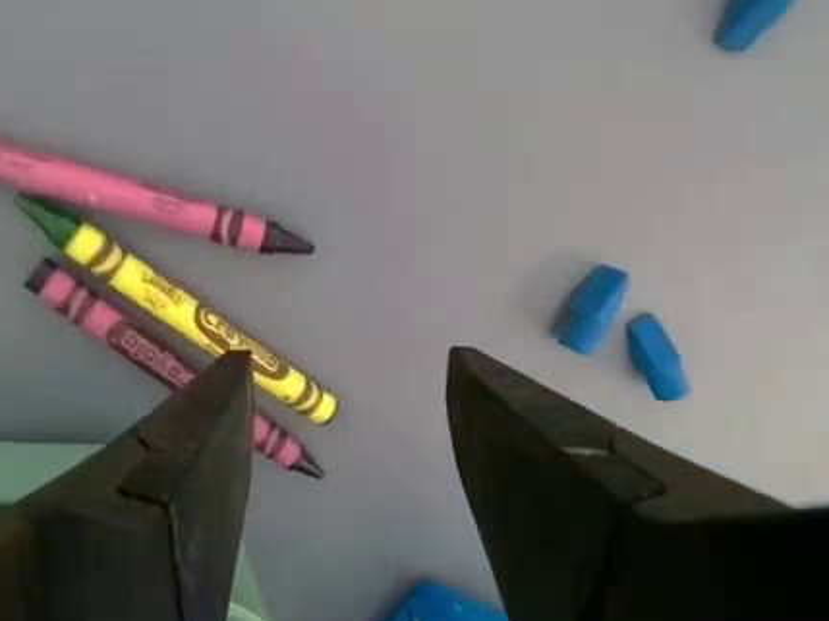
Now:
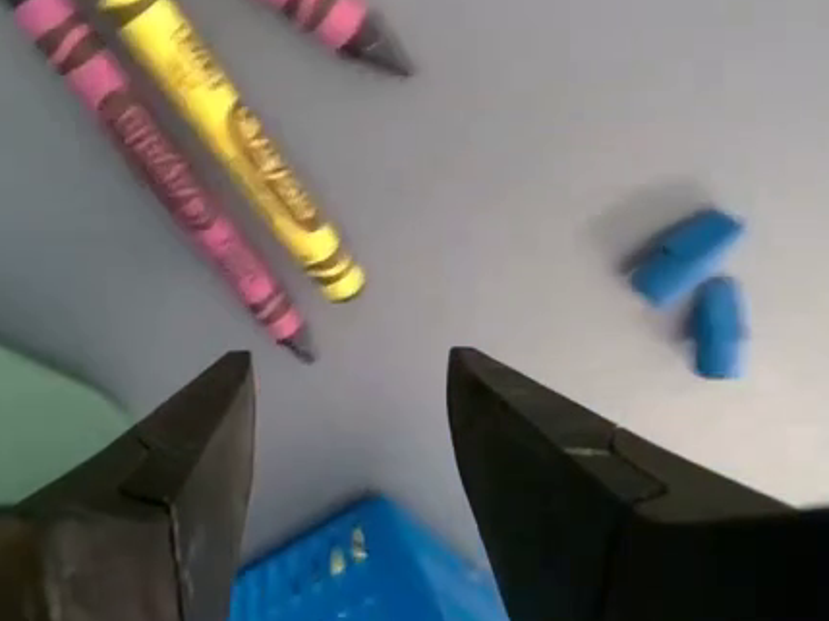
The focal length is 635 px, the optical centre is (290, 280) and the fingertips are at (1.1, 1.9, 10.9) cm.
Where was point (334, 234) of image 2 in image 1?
[300, 376]
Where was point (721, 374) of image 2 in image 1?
[675, 393]
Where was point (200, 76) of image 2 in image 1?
[167, 298]
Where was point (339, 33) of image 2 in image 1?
[253, 241]
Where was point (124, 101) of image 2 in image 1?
[122, 329]
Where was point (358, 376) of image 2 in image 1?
[366, 479]
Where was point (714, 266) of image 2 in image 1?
[615, 313]
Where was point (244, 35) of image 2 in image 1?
[190, 263]
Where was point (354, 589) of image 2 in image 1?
out of view
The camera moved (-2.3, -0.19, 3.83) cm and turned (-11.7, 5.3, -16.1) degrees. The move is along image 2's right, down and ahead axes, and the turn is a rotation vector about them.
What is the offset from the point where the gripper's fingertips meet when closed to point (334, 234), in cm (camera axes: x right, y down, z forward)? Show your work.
Same point in image 1: (300, 376)
Lens distortion: small
With the camera's turn undone = (300, 376) rotated by (11.7, -5.3, 16.1) degrees = (233, 238)
Shift in x = 233 - 334 = -101 px
Pixels from centre = 233 - 290 = -57 px
Depth = (focal length · move right - pixels from centre · move ahead) / shift = (635 · (-2.3) - (-57) · 3.83) / (-101) = (-1460.5 - (-218.31)) / (-101) = -1242.19 / (-101) = 12.3 cm
Right of the camera = (x - centre x) · depth / focal length = (334 - 290) · 12.3 / 635 = 0.9 cm
Down from the camera = (y - centre y) · depth / focal length = (234 - 280) · 12.3 / 635 = -0.9 cm
Offset = (right, down, depth) - fingertips = (0.9, -0.9, 12.3) - (1.1, 1.9, 10.9) = (-0.2, -2.8, 1.4) cm
Between the fingers? no
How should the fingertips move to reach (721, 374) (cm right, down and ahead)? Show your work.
Same point in image 1: (675, 393)
Lens distortion: small
With the camera's turn undone = (675, 393) rotated by (11.7, -5.3, 16.1) degrees = (565, 348)
Shift in x = 565 - 721 = -156 px
Pixels from centre = 565 - 290 = 275 px
Depth = (focal length · move right - pixels from centre · move ahead) / shift = (635 · (-2.3) - 275 · 3.83) / (-156) = (-1460.5 - 1053.25) / (-156) = -2513.75 / (-156) = 16.1 cm
Right of the camera ≈ 11.1 cm
Down from the camera ≈ 2.4 cm
Offset = (right, down, depth) - fingertips = (11.1, 2.4, 16.1) - (1.1, 1.9, 10.9) = (10.0, 0.5, 5.2) cm
Between the fingers? no
